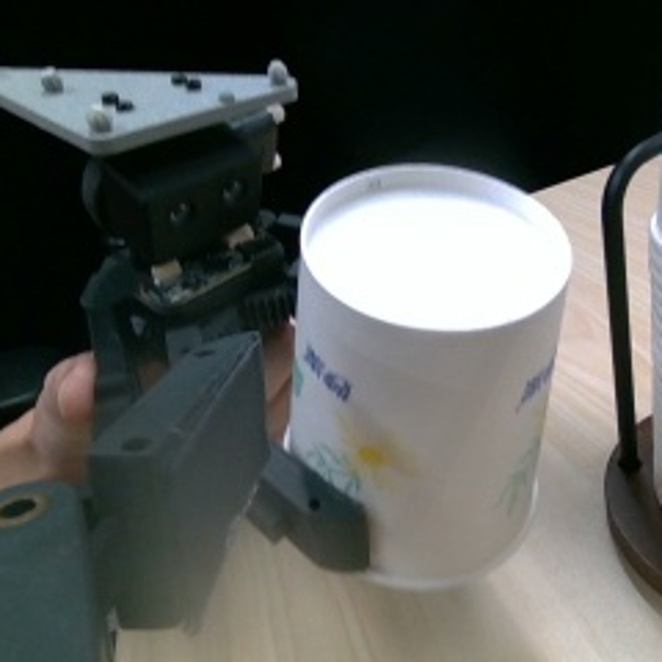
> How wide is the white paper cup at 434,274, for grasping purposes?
around 5.4 cm
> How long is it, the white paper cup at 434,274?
around 10.0 cm
